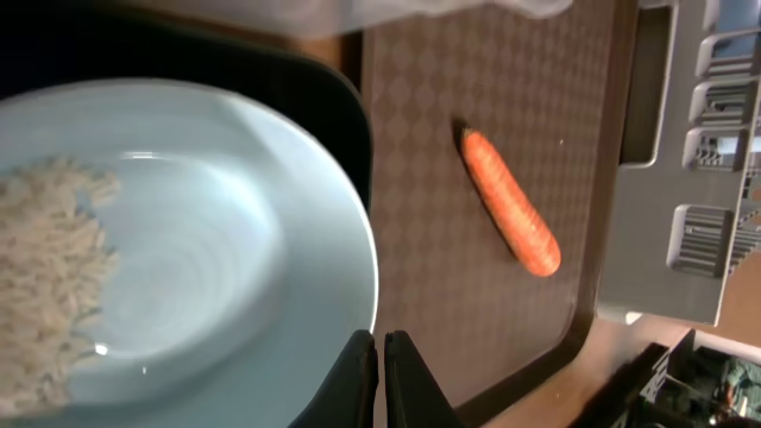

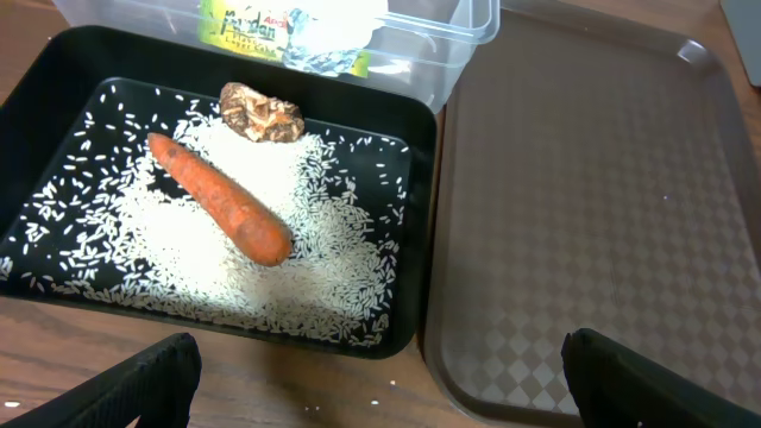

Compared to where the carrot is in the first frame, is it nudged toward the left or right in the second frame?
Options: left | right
left
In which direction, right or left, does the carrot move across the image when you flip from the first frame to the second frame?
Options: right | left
left
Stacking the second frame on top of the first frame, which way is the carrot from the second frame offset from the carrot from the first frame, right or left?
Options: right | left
left
